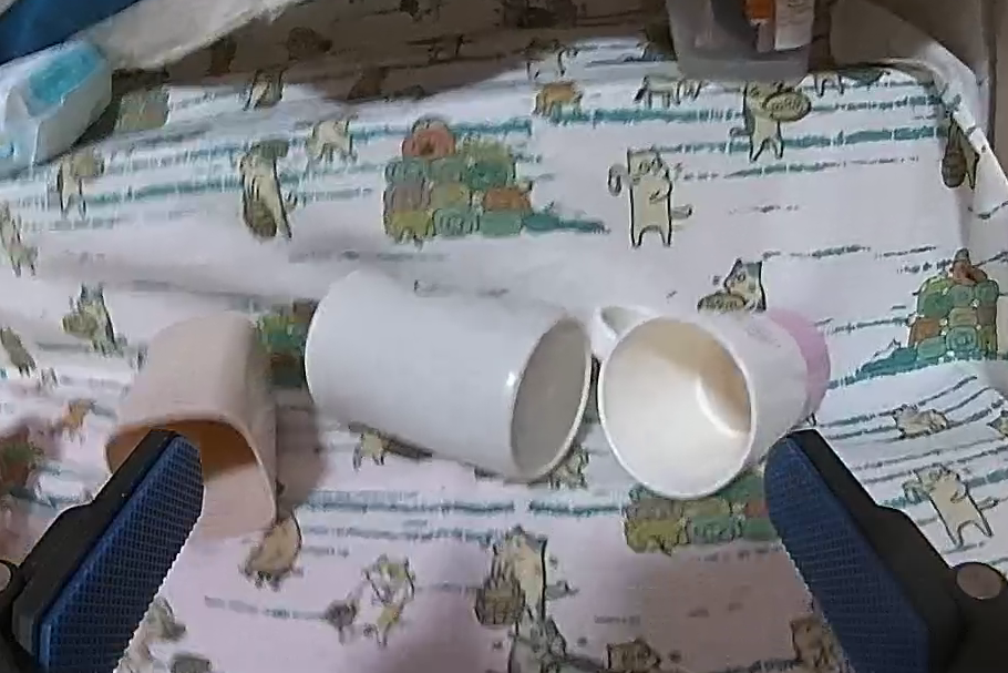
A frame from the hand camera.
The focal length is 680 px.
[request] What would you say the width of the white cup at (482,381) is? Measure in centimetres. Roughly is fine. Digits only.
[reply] 7
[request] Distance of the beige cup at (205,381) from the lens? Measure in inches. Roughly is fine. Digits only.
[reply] 11
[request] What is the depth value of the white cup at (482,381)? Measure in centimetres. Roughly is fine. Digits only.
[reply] 26
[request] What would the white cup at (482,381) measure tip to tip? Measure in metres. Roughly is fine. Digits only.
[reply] 0.13
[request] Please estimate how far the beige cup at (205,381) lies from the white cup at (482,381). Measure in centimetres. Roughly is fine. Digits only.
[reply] 12
